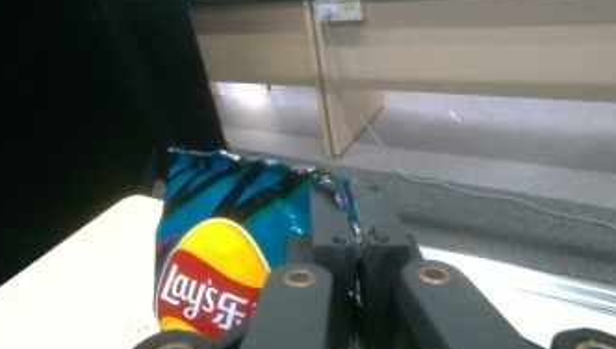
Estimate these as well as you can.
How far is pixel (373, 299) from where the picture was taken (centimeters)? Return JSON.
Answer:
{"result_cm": 8.2}
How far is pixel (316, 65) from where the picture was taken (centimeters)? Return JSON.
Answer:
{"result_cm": 158.7}
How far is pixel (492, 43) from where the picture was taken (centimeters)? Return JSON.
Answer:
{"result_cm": 127.6}
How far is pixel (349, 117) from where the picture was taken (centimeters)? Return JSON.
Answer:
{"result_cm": 180.5}
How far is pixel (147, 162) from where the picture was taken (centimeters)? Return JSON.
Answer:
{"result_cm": 147.1}
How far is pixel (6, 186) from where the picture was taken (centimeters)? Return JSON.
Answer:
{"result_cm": 110.8}
